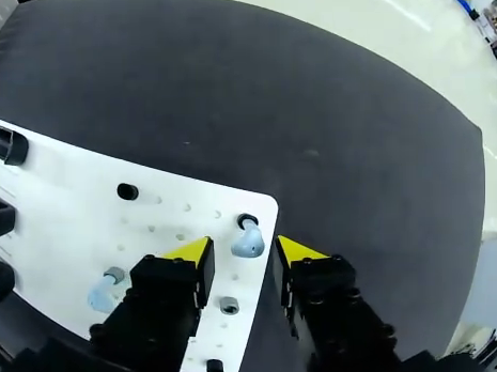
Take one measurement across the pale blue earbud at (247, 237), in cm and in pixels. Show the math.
Actual size ~ 1.4 cm
Opposite edges: (238, 235), (263, 241)
Apparent size = sqrt((263 - 238)**2 + (241 - 235)**2) = 26 px
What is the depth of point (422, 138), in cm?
20.2
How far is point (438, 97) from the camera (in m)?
0.228
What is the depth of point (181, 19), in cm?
17.8
